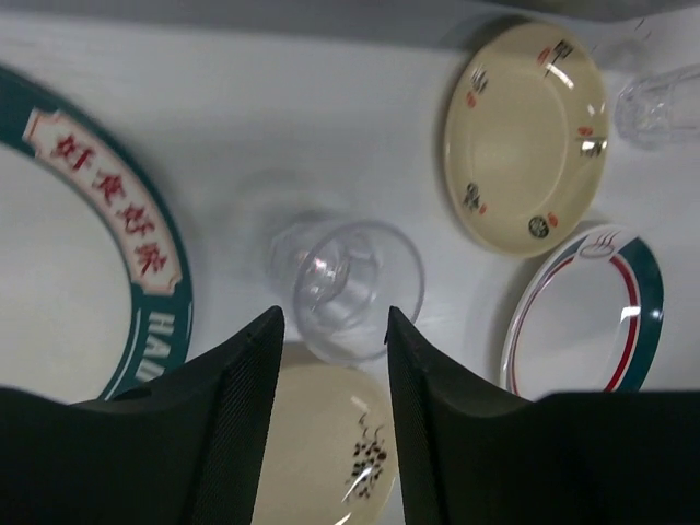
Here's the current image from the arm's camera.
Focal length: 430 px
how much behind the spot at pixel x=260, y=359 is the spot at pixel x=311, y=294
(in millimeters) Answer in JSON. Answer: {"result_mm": 146}
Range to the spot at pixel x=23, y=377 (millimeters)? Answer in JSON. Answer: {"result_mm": 193}
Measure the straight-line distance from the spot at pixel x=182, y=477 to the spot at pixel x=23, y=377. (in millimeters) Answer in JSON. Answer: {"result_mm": 183}
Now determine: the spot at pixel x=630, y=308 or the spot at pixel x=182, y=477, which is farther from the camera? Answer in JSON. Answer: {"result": "spot at pixel x=630, y=308"}
